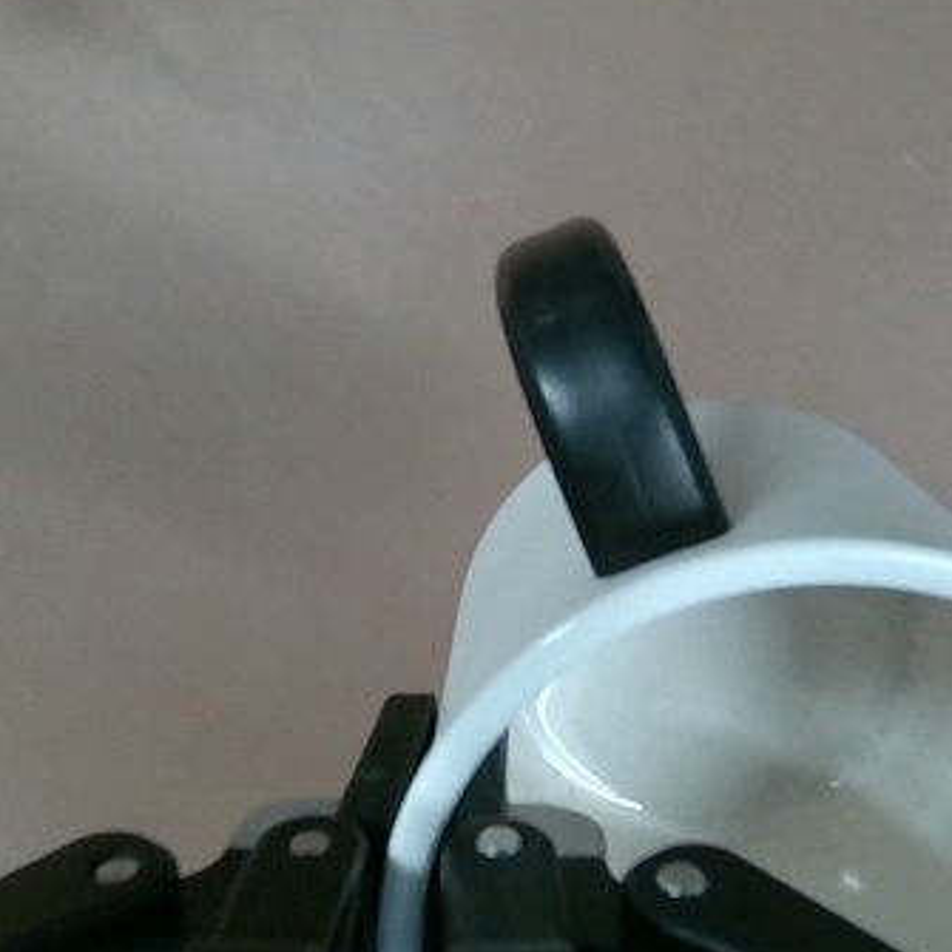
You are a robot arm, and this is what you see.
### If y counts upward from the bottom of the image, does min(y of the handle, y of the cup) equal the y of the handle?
no

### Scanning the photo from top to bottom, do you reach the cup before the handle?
no

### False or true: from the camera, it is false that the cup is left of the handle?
true

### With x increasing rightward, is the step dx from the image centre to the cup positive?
yes

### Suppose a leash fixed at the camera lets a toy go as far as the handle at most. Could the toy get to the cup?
no

